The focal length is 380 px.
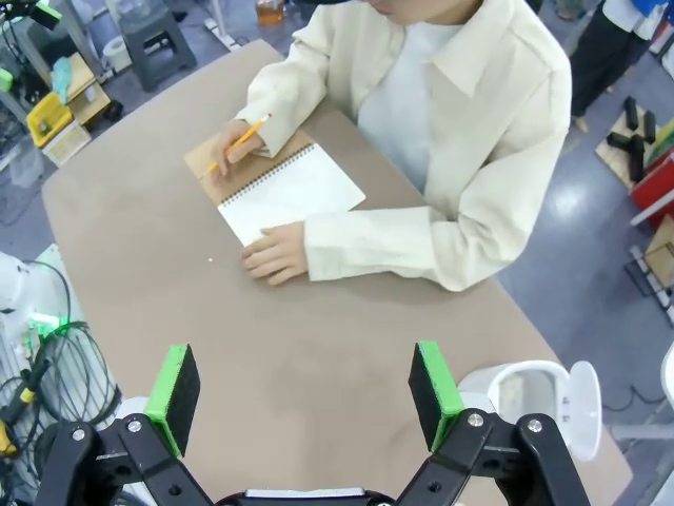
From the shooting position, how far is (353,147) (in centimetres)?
66.1

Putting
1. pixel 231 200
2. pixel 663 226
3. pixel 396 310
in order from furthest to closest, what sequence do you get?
pixel 663 226 → pixel 231 200 → pixel 396 310

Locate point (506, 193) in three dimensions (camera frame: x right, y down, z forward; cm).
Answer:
(22.3, -9.0, 47.0)

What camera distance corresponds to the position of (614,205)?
5.306 ft

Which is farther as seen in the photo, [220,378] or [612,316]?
[612,316]

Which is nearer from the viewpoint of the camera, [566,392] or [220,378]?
[566,392]

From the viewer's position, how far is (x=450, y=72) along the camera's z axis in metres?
0.430

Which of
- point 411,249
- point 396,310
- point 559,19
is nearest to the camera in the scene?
point 411,249

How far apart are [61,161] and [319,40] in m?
1.771

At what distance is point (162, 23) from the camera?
1.522 m

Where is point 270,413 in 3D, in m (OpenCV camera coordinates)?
(-0.099, 0.221, 0.520)

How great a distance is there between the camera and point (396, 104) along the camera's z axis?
23.24 inches

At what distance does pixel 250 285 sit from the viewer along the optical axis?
22.86 inches

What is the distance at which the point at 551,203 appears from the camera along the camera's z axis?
1610 mm

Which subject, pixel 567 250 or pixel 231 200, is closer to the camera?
pixel 231 200

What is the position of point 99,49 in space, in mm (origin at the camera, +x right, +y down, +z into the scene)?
(-1607, -1429, 1932)

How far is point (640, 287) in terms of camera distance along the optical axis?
148.0cm

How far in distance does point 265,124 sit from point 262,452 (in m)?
0.510

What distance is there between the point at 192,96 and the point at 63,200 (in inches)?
13.52

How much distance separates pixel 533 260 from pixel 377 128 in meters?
1.179

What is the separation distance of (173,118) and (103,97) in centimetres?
143.2

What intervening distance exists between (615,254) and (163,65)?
2583 mm

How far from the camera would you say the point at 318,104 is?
2.269ft
